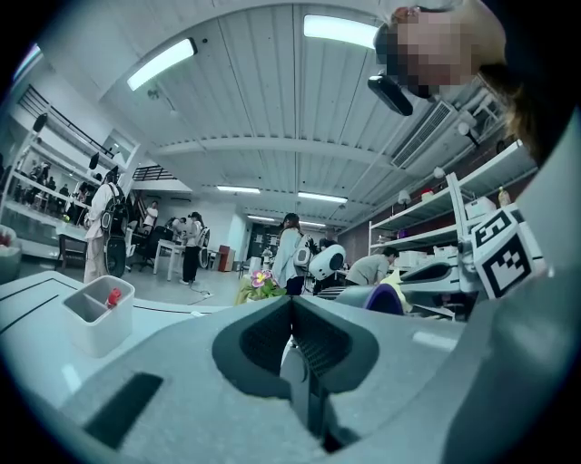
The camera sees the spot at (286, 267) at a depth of 51 inches.
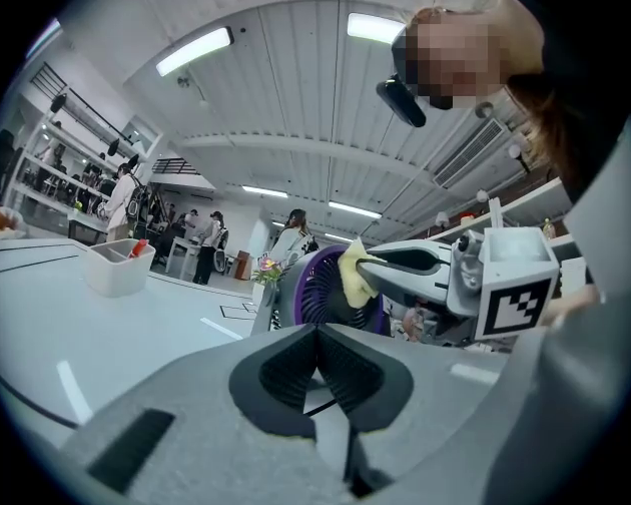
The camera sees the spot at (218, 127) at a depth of 79 inches.
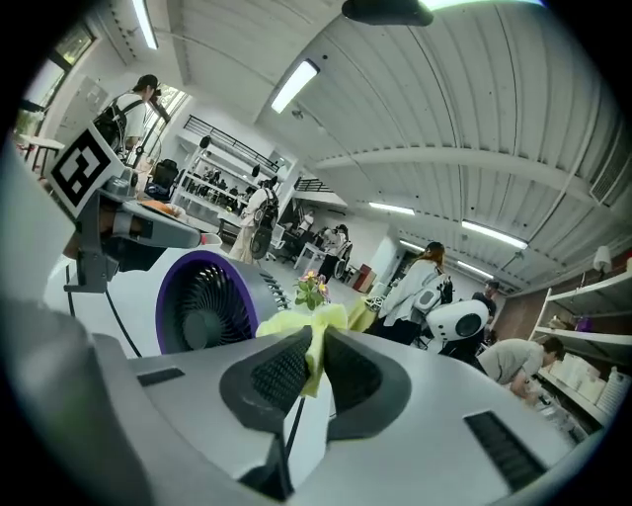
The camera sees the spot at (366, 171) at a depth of 120 inches.
